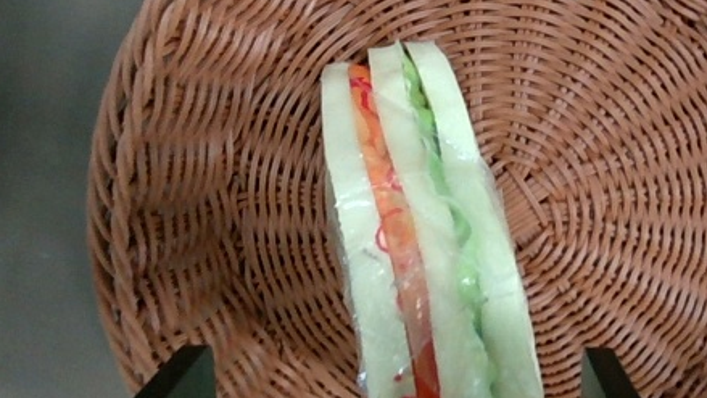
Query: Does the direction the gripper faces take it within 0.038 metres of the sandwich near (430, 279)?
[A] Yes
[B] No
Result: A
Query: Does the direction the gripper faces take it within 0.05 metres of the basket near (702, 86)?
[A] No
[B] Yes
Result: A
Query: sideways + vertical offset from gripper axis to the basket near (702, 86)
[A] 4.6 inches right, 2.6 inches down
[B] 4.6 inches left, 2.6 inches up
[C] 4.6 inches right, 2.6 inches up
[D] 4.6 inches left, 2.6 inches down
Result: C
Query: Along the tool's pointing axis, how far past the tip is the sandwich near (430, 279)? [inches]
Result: 0.7 inches
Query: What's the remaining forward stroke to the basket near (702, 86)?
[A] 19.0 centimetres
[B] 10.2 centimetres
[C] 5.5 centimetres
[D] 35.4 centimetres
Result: B
